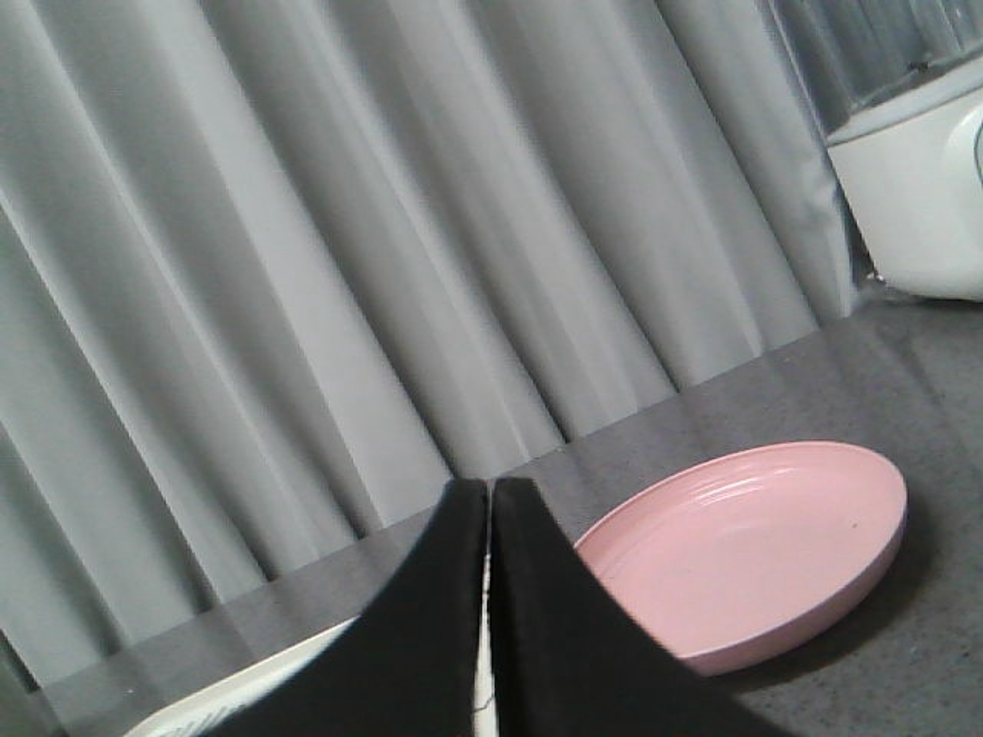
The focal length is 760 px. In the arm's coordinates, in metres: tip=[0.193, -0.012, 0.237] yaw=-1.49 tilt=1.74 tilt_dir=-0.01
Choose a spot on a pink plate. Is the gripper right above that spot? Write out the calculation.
Pink plate: at (745, 544)
Where the gripper would land: below the image
Gap right in the image: about 0.074 m
Gap up in the image: about 0.290 m
Image right, in the arm's axes = (cos(yaw), sin(yaw)) = (cos(-1.49), sin(-1.49)) = (0.081, -0.997)
Image up, in the arm's axes = (-sin(yaw), cos(yaw)) = (0.997, 0.081)
Move = gap right * image right + gap up * image up = 0.074 * (0.081, -0.997) + 0.290 * (0.997, 0.081) = (0.295, -0.050) m
New position = tip + move = (0.193, -0.012) + (0.295, -0.050) = (0.488, -0.062) m
Distance to move = sqrt(0.295^2 + (-0.050)^2) = 0.299 m
Lined up (within 0.02 m)? 0.299 >= 0.02, so no
